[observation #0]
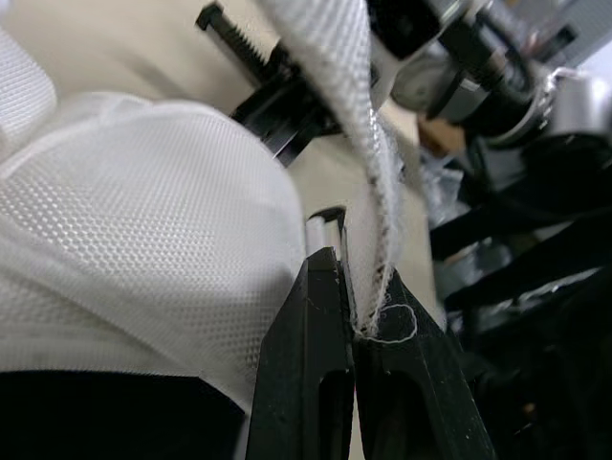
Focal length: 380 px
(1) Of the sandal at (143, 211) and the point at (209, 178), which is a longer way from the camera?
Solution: point at (209, 178)
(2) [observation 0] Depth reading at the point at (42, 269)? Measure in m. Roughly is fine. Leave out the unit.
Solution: 0.06
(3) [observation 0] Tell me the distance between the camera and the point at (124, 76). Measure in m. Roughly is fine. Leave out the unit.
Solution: 0.20
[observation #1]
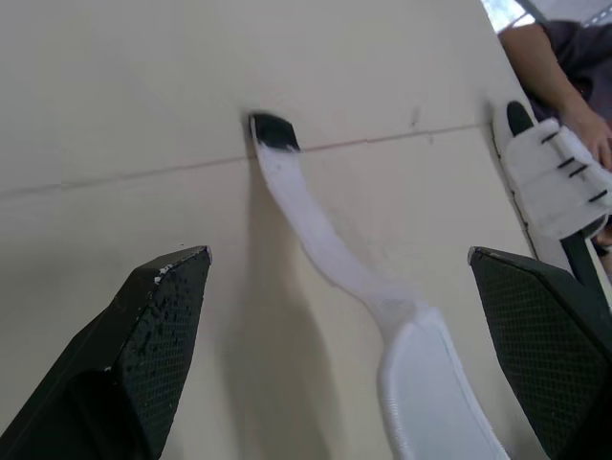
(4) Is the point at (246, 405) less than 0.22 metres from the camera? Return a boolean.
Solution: true
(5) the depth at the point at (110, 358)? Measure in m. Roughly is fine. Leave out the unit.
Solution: 0.06
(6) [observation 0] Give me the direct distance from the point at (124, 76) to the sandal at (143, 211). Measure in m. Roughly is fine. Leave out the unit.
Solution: 0.15
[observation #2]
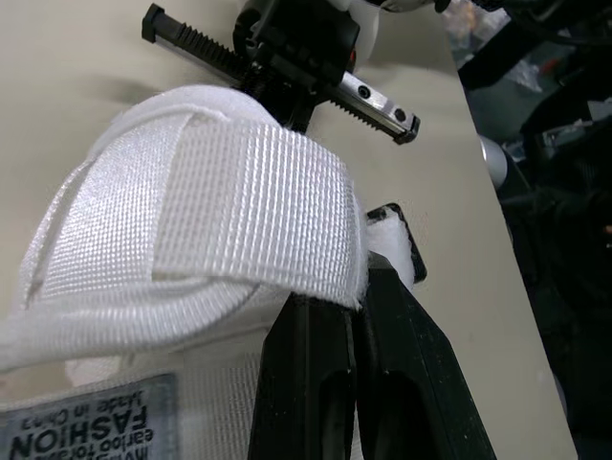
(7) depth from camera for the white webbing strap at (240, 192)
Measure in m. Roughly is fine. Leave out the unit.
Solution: 0.07
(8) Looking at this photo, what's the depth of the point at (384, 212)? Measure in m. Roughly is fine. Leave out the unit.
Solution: 0.13
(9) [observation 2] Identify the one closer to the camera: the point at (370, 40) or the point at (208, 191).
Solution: point at (208, 191)
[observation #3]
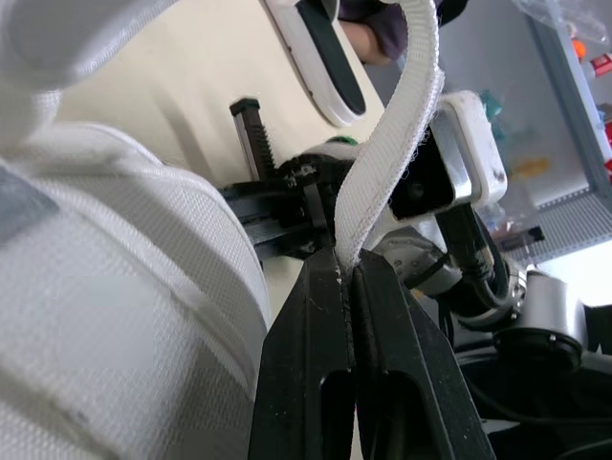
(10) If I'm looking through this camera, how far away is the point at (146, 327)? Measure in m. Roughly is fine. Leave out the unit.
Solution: 0.07
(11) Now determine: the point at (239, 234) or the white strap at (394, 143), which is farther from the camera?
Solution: point at (239, 234)
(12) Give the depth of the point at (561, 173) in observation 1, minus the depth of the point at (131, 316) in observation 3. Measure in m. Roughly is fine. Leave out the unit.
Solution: 0.29
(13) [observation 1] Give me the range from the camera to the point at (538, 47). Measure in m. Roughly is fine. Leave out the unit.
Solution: 0.75
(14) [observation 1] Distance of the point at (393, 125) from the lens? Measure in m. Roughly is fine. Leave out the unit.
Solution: 0.29
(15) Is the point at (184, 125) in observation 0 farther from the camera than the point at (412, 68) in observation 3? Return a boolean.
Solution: true
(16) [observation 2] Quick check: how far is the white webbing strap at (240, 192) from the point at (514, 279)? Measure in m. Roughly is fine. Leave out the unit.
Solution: 0.22
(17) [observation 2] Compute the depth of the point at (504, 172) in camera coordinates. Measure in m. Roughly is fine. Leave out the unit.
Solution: 0.40
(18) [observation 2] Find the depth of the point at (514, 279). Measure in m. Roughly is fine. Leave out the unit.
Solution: 0.23
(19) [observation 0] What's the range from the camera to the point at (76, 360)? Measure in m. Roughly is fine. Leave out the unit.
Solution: 0.07
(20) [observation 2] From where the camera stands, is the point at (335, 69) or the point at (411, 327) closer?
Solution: point at (411, 327)
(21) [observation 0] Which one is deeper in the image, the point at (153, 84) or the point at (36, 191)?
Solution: point at (153, 84)
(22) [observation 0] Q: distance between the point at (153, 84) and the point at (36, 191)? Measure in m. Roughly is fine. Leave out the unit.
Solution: 0.16
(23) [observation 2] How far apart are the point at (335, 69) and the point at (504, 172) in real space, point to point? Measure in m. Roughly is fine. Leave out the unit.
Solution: 0.33
